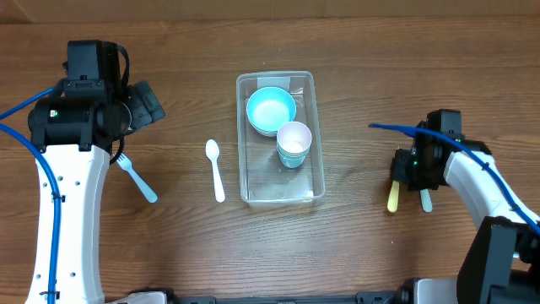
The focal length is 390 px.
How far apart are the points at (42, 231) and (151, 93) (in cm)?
29.6
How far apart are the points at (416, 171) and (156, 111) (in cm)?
50.1
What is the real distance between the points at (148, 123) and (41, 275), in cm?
28.6
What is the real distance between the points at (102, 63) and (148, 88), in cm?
14.3
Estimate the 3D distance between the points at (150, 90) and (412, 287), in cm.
57.4
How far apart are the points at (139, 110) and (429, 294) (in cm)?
55.7
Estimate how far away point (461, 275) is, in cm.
49.4
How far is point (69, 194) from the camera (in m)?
0.401
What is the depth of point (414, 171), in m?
0.765
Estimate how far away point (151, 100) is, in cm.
62.8
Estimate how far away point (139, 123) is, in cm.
60.8
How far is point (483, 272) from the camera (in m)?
0.443
